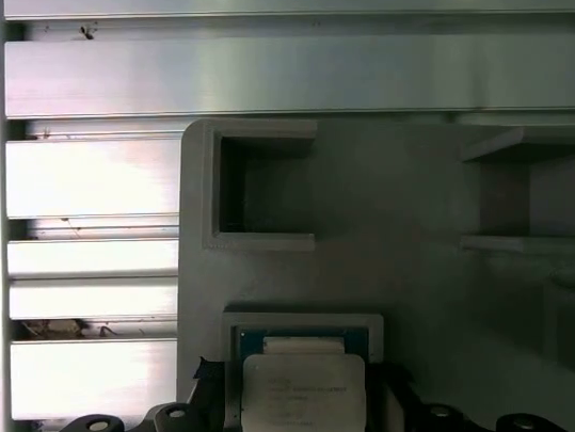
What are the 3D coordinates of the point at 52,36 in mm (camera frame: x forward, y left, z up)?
(168, 96, 73)

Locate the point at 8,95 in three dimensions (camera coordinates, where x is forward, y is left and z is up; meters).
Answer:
(0.164, 0.112, 0.048)

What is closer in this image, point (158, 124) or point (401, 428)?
point (401, 428)

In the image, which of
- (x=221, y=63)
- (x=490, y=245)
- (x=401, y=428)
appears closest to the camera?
(x=401, y=428)

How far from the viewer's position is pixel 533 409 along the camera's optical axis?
0.546 feet

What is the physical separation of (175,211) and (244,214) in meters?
0.029

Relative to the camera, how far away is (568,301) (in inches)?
6.18

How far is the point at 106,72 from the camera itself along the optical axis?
0.165m

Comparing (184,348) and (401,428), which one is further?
(184,348)

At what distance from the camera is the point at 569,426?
6.57 inches

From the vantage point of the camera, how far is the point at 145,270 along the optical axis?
0.166 m

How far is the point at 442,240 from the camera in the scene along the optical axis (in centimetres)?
16.4

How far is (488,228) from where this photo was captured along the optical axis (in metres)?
0.165

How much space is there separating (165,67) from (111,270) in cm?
8.4

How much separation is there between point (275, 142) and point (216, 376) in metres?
0.078

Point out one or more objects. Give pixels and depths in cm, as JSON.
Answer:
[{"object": "cpu", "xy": [303, 405], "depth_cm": 14.6}]

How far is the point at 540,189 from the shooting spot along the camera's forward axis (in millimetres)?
159

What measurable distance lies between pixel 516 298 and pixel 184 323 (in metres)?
0.129
